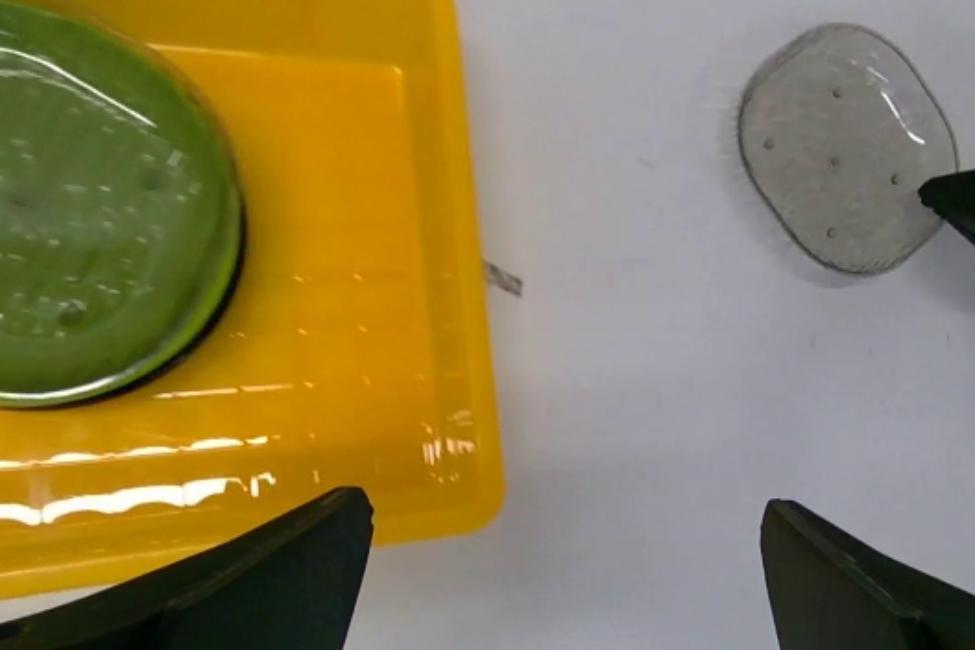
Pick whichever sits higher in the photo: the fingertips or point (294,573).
The fingertips
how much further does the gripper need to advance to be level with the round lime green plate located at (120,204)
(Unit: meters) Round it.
0.16
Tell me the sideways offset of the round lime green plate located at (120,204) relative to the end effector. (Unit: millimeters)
left by 178
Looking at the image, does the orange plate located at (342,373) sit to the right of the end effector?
Nope
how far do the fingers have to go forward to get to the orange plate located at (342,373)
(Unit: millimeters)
158
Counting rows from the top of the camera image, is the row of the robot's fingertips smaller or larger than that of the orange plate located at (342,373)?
Larger
